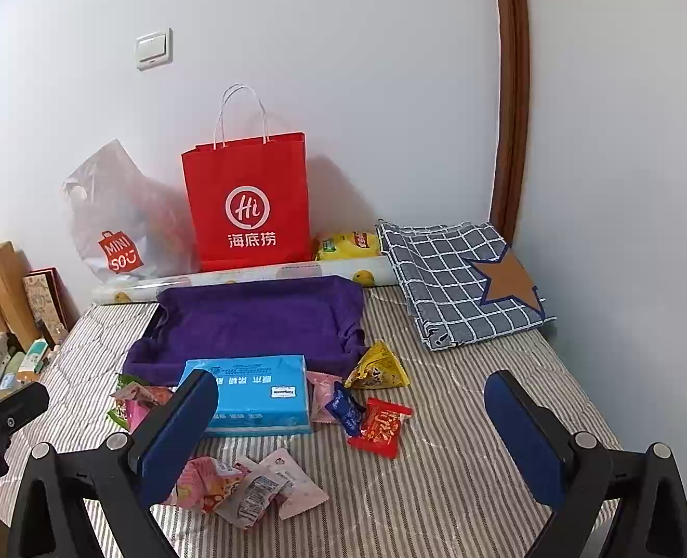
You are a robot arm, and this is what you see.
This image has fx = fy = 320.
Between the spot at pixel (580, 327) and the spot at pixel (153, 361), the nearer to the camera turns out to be the spot at pixel (153, 361).
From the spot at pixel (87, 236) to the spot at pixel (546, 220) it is 96.0 cm.
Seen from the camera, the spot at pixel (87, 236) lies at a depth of 49.3 cm.
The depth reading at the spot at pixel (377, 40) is 52.5 cm.
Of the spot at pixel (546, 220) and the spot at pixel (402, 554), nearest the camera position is the spot at pixel (402, 554).
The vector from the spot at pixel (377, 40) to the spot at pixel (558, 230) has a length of 54.3 cm.
